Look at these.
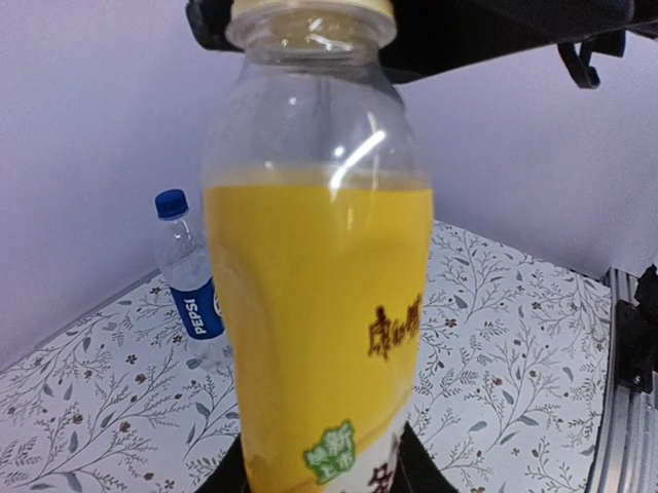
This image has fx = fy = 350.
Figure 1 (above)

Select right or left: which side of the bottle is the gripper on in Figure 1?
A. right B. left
A
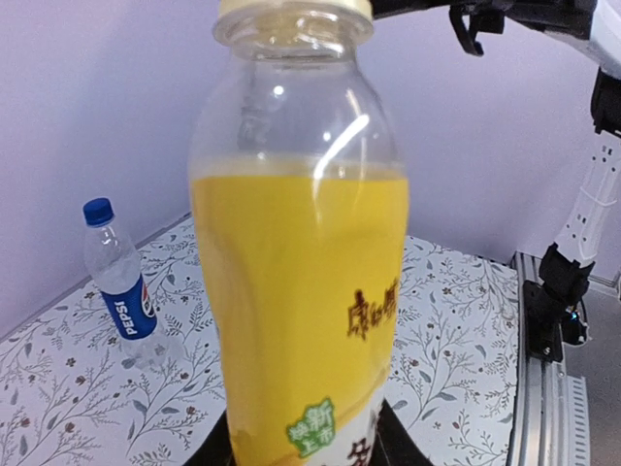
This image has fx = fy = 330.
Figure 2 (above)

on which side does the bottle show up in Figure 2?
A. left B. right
A
